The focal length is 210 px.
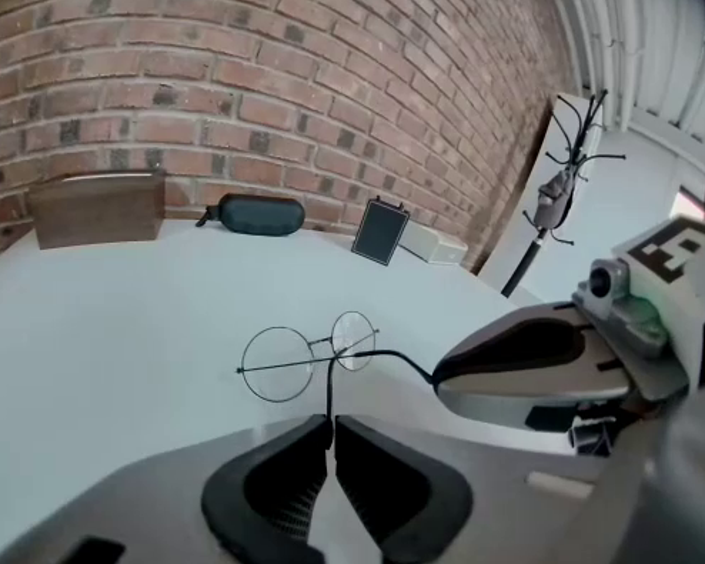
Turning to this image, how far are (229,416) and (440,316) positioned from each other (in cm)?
33.5

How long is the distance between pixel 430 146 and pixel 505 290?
0.723 metres

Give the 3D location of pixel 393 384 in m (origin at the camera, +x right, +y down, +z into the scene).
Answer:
(0.040, 0.097, 0.190)

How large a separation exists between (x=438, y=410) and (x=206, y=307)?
0.251 m

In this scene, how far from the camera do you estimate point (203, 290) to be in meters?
0.204

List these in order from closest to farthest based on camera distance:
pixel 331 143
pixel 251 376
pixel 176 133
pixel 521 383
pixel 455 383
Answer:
pixel 521 383
pixel 455 383
pixel 251 376
pixel 176 133
pixel 331 143

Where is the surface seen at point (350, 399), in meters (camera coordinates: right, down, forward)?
(0.000, 0.095, 0.160)

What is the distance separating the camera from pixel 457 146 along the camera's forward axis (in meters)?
0.689

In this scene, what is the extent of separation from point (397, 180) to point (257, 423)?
681 mm

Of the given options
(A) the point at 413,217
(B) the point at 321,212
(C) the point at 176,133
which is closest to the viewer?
(C) the point at 176,133

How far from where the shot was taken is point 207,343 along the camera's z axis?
0.498ft

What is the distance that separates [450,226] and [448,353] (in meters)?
0.935

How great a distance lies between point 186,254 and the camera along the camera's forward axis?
25.2 cm

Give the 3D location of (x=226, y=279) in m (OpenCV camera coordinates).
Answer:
(-0.153, -0.007, 0.237)

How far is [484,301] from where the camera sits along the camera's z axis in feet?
1.737

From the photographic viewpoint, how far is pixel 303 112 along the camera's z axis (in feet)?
1.278

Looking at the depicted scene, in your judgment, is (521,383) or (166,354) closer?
(521,383)

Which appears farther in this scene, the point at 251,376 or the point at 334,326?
the point at 334,326

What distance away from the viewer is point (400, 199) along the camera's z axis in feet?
2.221

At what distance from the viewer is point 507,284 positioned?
0.924 metres

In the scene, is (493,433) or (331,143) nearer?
(493,433)

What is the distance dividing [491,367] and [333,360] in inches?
5.15

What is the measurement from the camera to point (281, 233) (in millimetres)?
411
